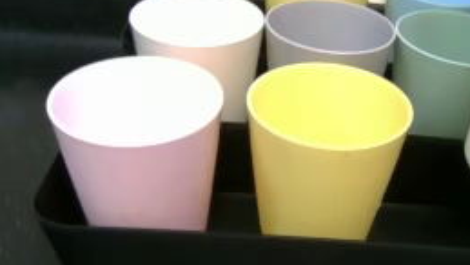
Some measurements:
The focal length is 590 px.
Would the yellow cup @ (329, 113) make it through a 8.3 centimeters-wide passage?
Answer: yes
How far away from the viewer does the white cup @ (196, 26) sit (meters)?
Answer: approx. 0.35 meters
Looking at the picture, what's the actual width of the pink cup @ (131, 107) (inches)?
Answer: approx. 3 inches
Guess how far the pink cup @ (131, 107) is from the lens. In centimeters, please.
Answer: approx. 29 centimeters
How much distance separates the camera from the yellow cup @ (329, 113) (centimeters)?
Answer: approx. 31 centimeters
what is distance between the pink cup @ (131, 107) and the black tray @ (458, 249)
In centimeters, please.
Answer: approx. 17 centimeters
